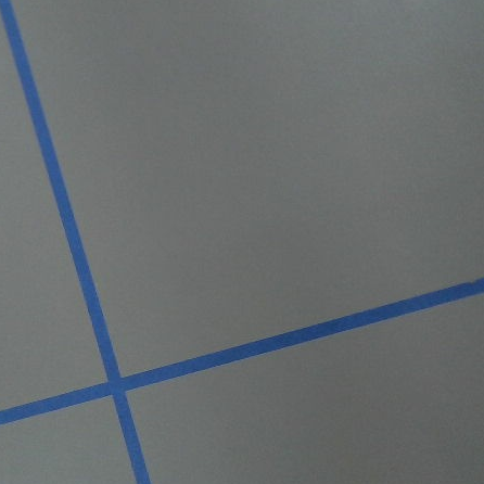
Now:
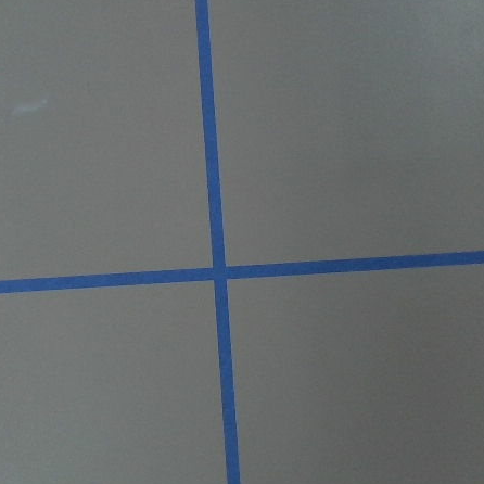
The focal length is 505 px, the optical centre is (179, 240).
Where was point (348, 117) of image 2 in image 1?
[216, 193]
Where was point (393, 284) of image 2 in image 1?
[301, 361]
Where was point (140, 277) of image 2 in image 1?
[36, 407]
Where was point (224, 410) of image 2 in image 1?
out of view
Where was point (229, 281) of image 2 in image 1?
[128, 393]
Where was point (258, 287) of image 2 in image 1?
[160, 392]
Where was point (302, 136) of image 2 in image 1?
[171, 223]
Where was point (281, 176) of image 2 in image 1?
[159, 271]
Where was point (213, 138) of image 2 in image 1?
[79, 246]
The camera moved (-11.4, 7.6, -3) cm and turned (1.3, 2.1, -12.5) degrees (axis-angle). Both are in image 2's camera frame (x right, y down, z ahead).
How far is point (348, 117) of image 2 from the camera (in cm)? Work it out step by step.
In image 1: (216, 193)
Lens distortion: small
Corrected for the turn = (216, 193) rotated by (-1.3, -2.1, 12.5) degrees = (206, 212)
Disparity in x = 206 − 348 = -142 px
Pixels from centre = 206 − 179 = 27 px
Depth = (focal length × move right − pixels from centre × move ahead) ÷ disparity = (505 × (-11.4) − 27 × (-3)) ÷ (-142) = (-5757 − (-81)) ÷ (-142) = -5676 ÷ (-142) = 40.0 cm
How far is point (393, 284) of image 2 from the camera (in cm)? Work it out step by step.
In image 1: (301, 361)
Lens distortion: small
Corrected for the turn = (301, 361) rotated by (-1.3, -2.1, 12.5) degrees = (252, 394)
Disparity in x = 252 − 393 = -141 px
Pixels from centre = 252 − 179 = 73 px
Depth = (focal length × move right − pixels from centre × move ahead) ÷ disparity = (505 × (-11.4) − 73 × (-3)) ÷ (-141) = (-5757 − (-219)) ÷ (-141) = -5538 ÷ (-141) = 39.3 cm
